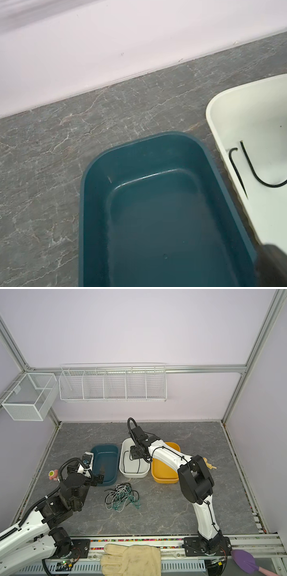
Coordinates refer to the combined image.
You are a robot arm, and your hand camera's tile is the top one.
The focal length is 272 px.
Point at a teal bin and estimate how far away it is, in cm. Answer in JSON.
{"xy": [160, 206], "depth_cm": 36.3}
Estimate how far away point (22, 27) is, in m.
0.563
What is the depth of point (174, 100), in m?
0.513
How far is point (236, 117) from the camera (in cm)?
40.9
